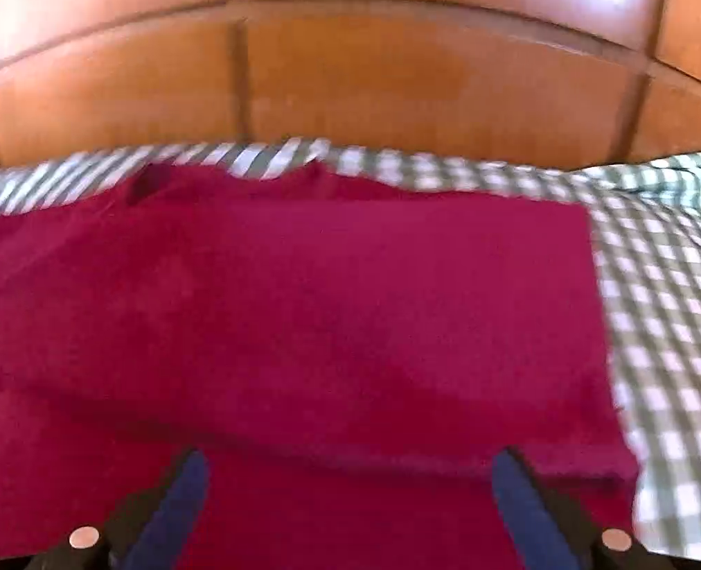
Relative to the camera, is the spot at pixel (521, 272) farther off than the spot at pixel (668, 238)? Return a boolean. False
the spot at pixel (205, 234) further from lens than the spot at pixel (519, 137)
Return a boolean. False
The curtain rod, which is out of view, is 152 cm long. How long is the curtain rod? The curtain rod is 152 cm long.
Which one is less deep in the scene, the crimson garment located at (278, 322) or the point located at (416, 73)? In this photo, of the crimson garment located at (278, 322) and the point located at (416, 73), the one closer to the camera is the crimson garment.
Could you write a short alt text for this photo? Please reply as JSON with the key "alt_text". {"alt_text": "Deep red fabric laid on a green-and-white checked cloth, seen between two gripper fingers"}
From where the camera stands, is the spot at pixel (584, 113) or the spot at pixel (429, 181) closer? The spot at pixel (584, 113) and the spot at pixel (429, 181) differ in depth, and the closer of them is the spot at pixel (429, 181).
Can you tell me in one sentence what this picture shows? A gripper with two blue-padded fingers is over a piece of deep red fabric spread on a checked cloth, with a glossy orange-brown paneled surface behind.
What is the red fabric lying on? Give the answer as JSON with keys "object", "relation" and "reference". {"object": "red fabric", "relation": "on", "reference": "checked cloth"}
